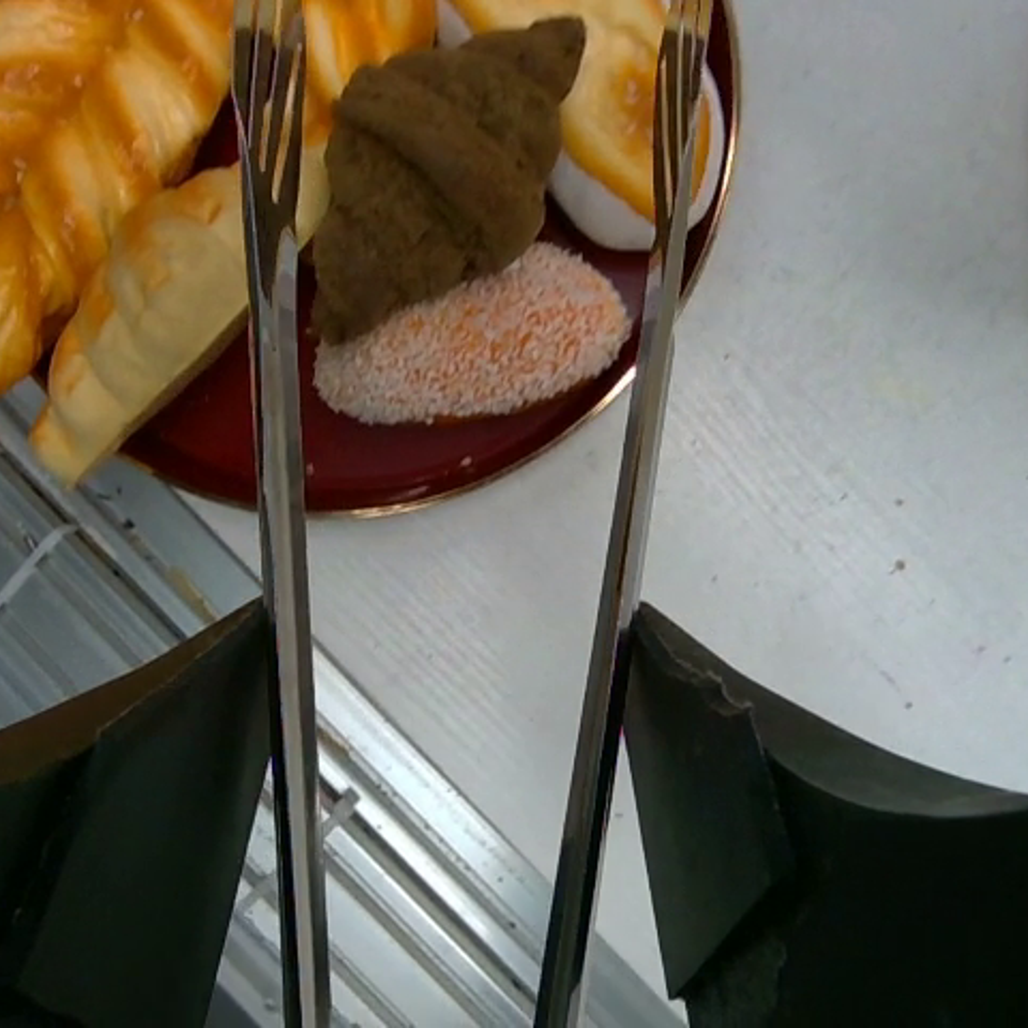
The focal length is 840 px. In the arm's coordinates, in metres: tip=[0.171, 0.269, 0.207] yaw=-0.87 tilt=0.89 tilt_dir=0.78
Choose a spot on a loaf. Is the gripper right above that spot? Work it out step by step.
Loaf: at (80, 106)
Going straight down, the gripper lands at: (517, 569)
Offset right in the picture ≈ -0.155 m
Offset up in the picture ≈ 0.166 m
Picture right, in the arm's axes = (cos(yaw), sin(yaw)) = (cos(-0.87), sin(-0.87)) = (0.645, -0.764)
Picture up, in the arm's axes = (-sin(yaw), cos(yaw)) = (0.764, 0.645)
Move = offset right × picture right + offset up × picture up = -0.155 × (0.645, -0.764) + 0.166 × (0.764, 0.645) = (0.027, 0.225) m
Target = tip + move = (0.171, 0.269) + (0.027, 0.225) = (0.198, 0.494) m
Length of the move = √(0.027² + 0.225²) = 0.227 m
Lined up (within 0.02 m)? 0.227 ≥ 0.02, so no
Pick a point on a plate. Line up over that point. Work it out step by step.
Plate: at (365, 470)
Going straight down, the gripper lands at: (517, 569)
Offset right in the picture ≈ -0.061 m
Offset up in the picture ≈ 0.040 m
Picture right, in the arm's axes = (cos(yaw), sin(yaw)) = (cos(-0.87), sin(-0.87)) = (0.645, -0.764)
Picture up, in the arm's axes = (-sin(yaw), cos(yaw)) = (0.764, 0.645)
Move = offset right × picture right + offset up × picture up = -0.061 × (0.645, -0.764) + 0.040 × (0.764, 0.645) = (-0.009, 0.072) m
Target = tip + move = (0.171, 0.269) + (-0.009, 0.072) = (0.162, 0.341) m
Length of the move = √((-0.009)² + 0.072²) = 0.073 m
Lined up to begin with (within 0.02 m)? 0.073 ≥ 0.02, so no
